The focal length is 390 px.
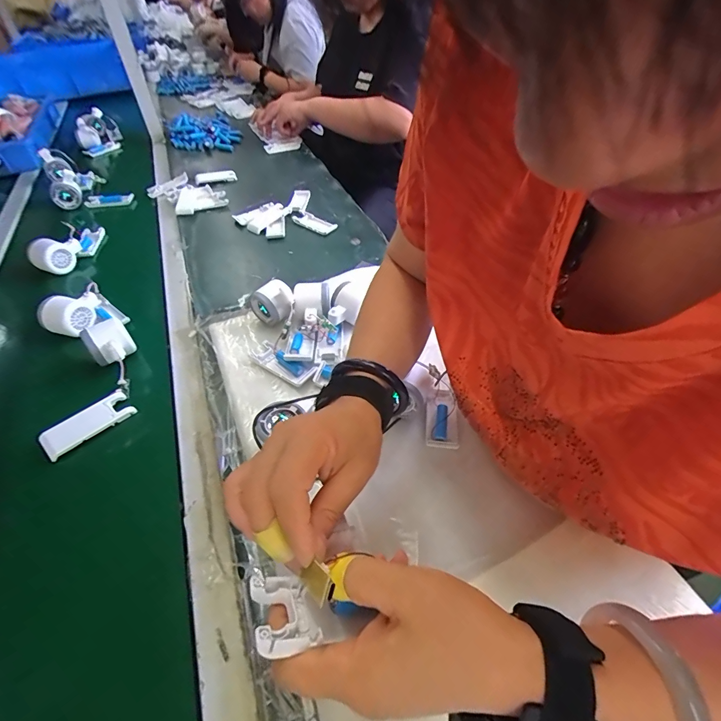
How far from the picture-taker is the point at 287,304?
1.961 ft

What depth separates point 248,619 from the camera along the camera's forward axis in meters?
0.361

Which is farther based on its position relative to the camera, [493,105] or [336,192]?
[336,192]

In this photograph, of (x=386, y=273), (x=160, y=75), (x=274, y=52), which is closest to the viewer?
(x=386, y=273)

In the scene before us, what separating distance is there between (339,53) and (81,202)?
101.0 cm

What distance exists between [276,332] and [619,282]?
47.1cm

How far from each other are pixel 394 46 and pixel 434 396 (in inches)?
44.57

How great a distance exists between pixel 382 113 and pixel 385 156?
0.120 meters

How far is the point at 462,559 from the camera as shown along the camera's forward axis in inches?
15.55

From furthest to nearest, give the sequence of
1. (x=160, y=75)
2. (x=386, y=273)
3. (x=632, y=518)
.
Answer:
(x=160, y=75), (x=386, y=273), (x=632, y=518)

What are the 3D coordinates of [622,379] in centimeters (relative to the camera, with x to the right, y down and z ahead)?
(12.7, 0.9, 18.9)

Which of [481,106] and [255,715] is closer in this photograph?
[481,106]

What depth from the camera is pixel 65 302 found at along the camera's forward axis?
1.980ft

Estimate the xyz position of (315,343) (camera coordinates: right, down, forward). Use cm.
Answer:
(-6.7, -2.5, 58.4)

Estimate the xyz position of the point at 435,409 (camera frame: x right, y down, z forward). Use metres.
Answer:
(0.098, 0.064, 0.511)

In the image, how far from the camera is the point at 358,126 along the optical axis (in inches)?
47.61

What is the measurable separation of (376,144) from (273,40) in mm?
838

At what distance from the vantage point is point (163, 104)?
154.1cm

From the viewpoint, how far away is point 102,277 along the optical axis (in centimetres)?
83.5

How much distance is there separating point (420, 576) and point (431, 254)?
208 mm

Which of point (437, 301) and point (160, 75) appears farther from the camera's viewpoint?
point (160, 75)

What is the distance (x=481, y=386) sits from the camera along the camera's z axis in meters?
0.298

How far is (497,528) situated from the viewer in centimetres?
41.2
